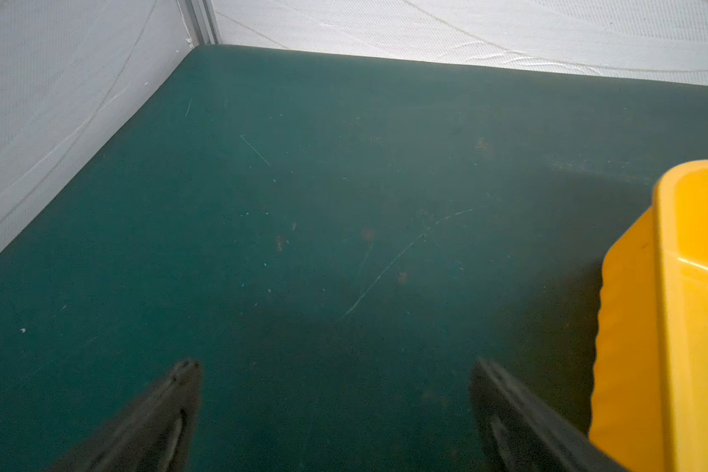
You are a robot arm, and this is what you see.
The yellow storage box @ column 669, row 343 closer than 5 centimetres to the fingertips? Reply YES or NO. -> NO.
